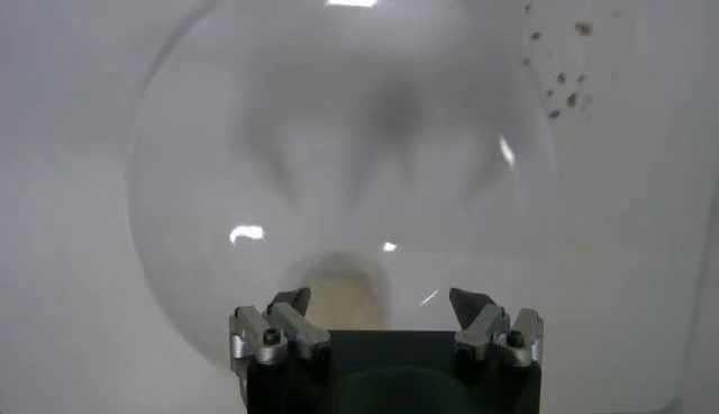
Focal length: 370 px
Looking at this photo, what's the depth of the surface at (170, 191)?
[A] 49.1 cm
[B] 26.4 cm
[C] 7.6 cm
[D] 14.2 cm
B
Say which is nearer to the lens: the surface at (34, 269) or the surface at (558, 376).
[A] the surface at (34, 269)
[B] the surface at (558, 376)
A
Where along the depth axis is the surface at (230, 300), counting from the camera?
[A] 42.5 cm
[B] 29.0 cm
B
